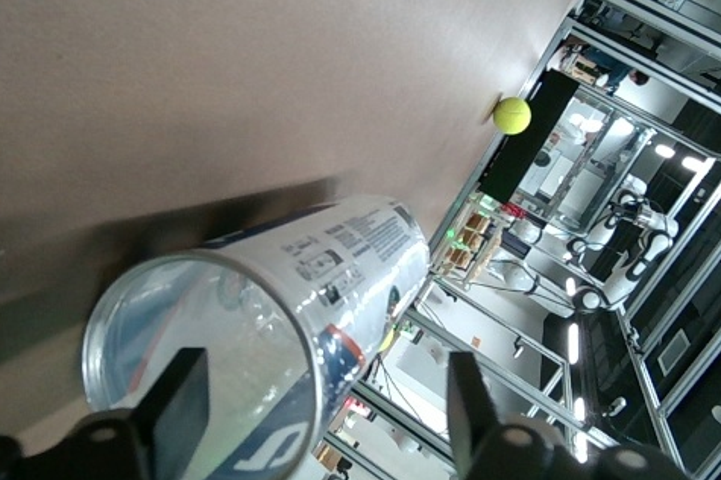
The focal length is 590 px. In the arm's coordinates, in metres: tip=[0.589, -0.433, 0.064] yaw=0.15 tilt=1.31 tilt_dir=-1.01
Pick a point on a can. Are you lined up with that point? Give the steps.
Can: at (290, 301)
Where the gripper would land if lowered straight down: (323, 395)
Offset right in the image ≈ 0.015 m (measured in the arm's xy plane; from this camera angle, the point appears left of the landing spot)
Offset up in the image ≈ 0.013 m
Image right, in the arm's axes = (cos(yaw), sin(yaw)) = (cos(0.15), sin(0.15)) = (0.989, 0.149)
Image up, in the arm's axes = (-sin(yaw), cos(yaw)) = (-0.149, 0.989)
Move = offset right * image right + offset up * image up = 0.015 * (0.989, 0.149) + 0.013 * (-0.149, 0.989) = (0.013, 0.015) m
New position = tip + move = (0.589, -0.433) + (0.013, 0.015) = (0.602, -0.418) m
Length of the move = sqrt(0.013^2 + 0.015^2) = 0.01985 m
Lined up (within 0.02 m)? 0.01985 < 0.02, so yes
